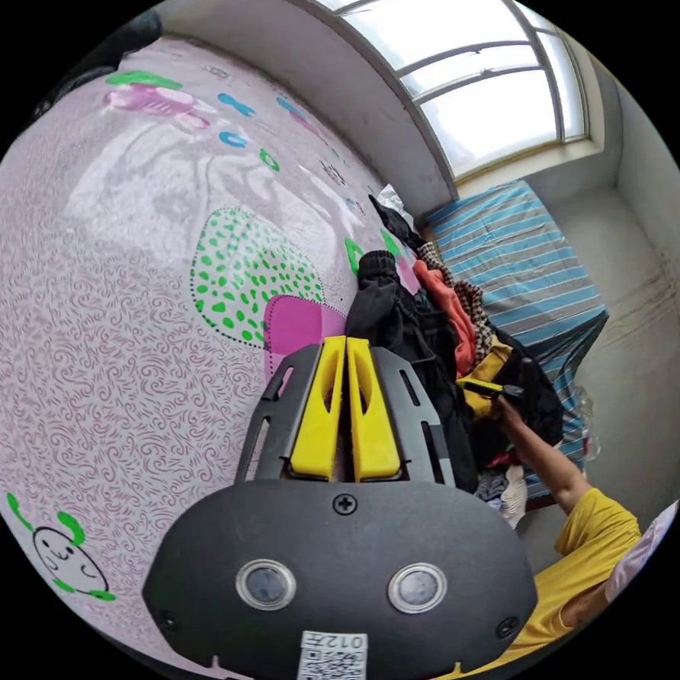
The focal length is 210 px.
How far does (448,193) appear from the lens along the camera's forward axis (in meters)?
1.349

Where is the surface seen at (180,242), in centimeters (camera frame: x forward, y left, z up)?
(13.7, 13.2, 8.1)

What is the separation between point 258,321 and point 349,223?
1.265 feet

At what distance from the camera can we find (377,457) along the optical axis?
0.065 metres

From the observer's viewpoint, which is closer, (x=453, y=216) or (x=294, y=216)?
(x=294, y=216)

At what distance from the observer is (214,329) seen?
0.474 feet

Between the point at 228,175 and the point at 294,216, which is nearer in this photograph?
the point at 228,175

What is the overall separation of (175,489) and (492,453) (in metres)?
1.067

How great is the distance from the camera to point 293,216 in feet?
0.937

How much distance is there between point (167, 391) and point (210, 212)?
0.575 ft

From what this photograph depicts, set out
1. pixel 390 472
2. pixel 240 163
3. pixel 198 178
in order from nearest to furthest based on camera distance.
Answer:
pixel 390 472, pixel 198 178, pixel 240 163

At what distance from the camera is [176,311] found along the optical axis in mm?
124

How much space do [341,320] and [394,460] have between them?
237 mm

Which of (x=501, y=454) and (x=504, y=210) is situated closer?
(x=501, y=454)

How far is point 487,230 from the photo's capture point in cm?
123.9

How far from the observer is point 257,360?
0.550 feet

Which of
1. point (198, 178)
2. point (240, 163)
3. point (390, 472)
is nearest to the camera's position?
point (390, 472)

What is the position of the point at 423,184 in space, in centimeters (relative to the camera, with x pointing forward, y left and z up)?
(127.8, -61.9, 115.2)

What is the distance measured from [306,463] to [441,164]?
1784mm

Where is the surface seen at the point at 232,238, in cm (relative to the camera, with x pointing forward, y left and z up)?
(18.5, 10.7, 10.1)

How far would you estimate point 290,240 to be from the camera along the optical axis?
26.2 cm

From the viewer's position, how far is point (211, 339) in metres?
0.140

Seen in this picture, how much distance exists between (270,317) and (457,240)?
5.717ft
